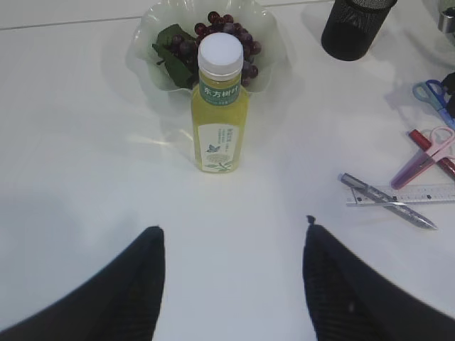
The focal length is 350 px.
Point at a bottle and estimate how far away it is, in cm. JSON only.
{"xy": [220, 97], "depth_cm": 33.4}
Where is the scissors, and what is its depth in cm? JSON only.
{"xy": [439, 150], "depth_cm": 48.6}
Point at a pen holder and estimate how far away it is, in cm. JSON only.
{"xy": [354, 23], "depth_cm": 51.3}
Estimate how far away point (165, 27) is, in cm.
54.2
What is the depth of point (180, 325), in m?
0.390
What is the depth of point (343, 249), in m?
0.101
